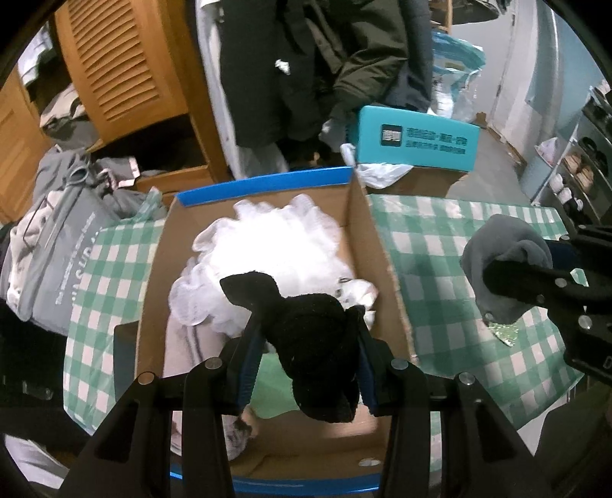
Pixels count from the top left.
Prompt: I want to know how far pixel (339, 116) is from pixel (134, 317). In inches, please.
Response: As the crow flies, pixel (339, 116) to pixel (134, 317) is 22.0 inches.

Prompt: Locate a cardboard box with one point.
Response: (379, 251)

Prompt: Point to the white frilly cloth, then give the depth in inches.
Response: (268, 245), 7.5 inches

